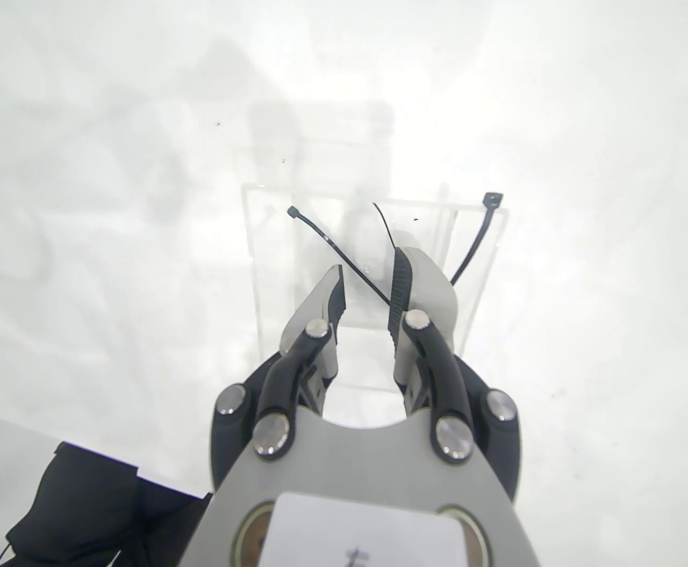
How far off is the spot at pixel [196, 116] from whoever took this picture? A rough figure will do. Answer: ~11 cm
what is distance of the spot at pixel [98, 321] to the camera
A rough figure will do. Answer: ~16 cm
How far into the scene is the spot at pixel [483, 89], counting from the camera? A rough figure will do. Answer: ~10 cm
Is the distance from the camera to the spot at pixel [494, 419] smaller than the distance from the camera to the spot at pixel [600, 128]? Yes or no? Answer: yes
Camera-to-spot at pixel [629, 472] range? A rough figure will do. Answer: ~20 cm
